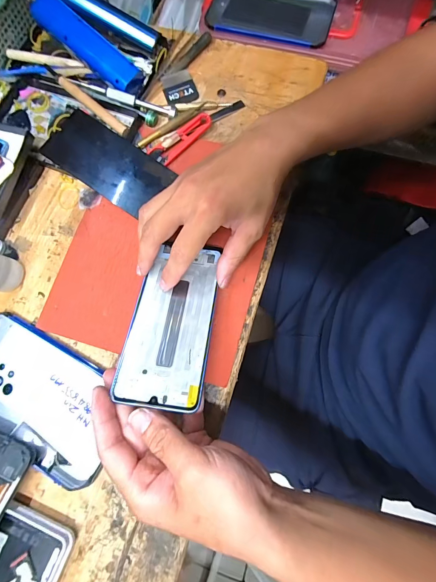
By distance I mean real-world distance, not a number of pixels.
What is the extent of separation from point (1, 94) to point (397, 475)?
26.16 inches

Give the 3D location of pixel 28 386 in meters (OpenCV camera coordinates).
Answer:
(-0.183, 0.090, 0.309)

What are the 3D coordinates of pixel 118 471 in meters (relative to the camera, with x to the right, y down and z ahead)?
(-0.070, 0.126, 0.229)

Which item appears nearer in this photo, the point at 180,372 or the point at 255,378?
the point at 180,372

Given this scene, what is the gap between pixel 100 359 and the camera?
0.314m

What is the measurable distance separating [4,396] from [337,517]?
311 millimetres

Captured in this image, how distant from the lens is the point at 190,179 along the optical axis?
0.248 m

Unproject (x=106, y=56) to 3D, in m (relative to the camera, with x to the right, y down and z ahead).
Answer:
(-0.125, -0.264, 0.329)

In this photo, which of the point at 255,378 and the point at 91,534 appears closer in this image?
the point at 91,534

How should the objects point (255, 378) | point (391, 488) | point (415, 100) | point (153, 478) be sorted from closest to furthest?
point (153, 478) → point (415, 100) → point (391, 488) → point (255, 378)

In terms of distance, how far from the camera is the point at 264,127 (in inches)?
10.17

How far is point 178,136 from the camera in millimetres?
339

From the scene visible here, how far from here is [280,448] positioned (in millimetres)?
478

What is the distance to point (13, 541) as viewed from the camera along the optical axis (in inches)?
11.00

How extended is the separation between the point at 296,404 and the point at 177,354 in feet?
0.846

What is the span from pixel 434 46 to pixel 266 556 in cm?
43.5

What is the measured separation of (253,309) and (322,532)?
0.179 m

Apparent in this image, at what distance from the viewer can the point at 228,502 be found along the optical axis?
0.209 m

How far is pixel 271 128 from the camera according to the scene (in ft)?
0.835

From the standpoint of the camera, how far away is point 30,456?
28.3 centimetres

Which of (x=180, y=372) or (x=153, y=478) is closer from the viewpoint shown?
(x=153, y=478)

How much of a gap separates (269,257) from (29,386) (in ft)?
0.883

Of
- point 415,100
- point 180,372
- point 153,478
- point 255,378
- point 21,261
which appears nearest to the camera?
point 153,478
